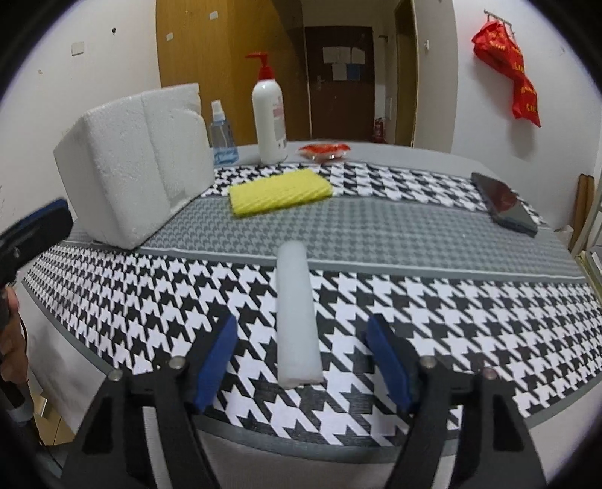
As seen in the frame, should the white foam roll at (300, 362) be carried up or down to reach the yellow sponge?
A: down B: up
B
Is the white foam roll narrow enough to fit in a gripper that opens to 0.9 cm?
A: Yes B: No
B
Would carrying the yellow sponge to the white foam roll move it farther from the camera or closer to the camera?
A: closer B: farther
A
